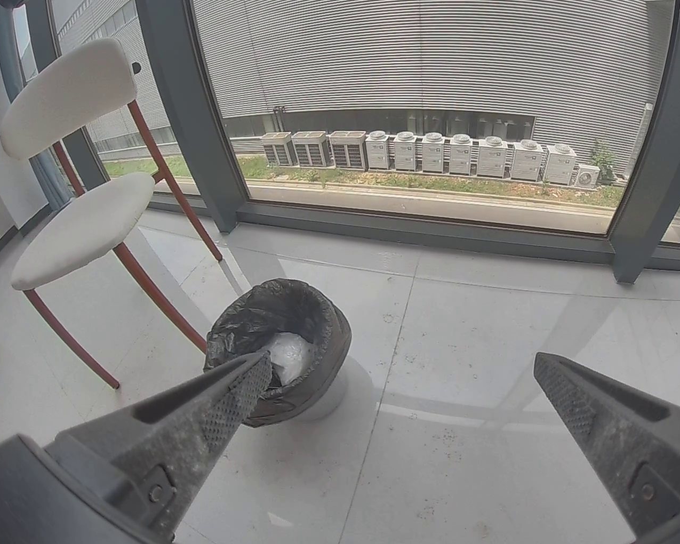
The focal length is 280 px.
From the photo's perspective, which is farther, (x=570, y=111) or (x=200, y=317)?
(x=200, y=317)

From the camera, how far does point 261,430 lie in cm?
61.0

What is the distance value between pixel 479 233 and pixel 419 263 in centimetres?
21.7

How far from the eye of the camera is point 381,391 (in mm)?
613

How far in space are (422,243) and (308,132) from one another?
0.53 m

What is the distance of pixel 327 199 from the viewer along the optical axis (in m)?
1.02

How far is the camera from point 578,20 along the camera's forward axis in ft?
0.99

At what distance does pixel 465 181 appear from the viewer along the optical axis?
738 millimetres

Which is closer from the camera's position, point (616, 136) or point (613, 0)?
point (613, 0)

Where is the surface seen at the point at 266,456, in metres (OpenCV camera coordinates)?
(-0.173, 0.399, 0.567)

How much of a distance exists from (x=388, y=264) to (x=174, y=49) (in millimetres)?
990

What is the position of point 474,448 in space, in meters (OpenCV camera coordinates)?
(0.247, 0.368, 0.478)

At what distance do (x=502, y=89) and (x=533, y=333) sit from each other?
631mm

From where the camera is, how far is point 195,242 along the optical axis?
1.16 meters

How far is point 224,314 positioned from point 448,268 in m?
0.61

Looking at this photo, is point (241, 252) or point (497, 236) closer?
point (497, 236)

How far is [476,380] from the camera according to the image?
1.864 feet

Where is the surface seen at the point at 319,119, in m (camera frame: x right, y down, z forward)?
(-0.081, -0.467, 0.792)

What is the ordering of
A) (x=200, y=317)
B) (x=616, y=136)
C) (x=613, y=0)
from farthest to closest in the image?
(x=200, y=317) > (x=616, y=136) > (x=613, y=0)

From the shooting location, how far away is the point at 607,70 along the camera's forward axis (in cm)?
34.2

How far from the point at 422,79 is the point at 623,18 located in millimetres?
540

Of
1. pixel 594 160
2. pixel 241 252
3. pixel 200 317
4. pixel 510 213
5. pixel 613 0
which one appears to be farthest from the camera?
pixel 241 252

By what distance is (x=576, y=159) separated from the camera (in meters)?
0.54
